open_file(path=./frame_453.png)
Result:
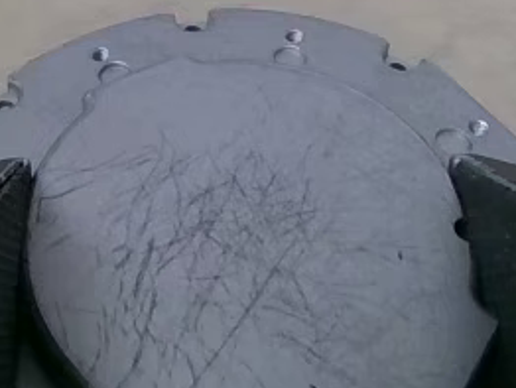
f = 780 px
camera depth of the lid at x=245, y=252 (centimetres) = 9.5
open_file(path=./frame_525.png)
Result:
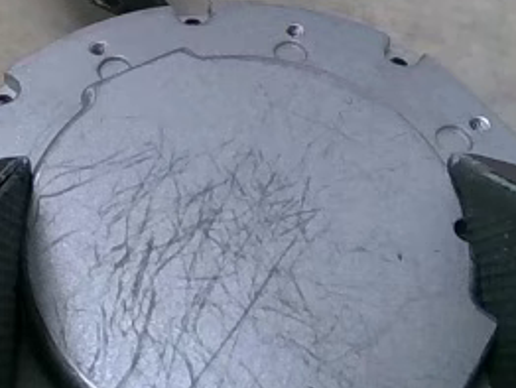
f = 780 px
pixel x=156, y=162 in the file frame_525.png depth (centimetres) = 10.0
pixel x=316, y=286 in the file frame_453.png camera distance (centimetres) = 9.3
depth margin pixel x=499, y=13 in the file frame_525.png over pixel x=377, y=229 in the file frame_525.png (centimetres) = 6.9
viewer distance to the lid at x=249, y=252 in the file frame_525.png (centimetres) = 9.4
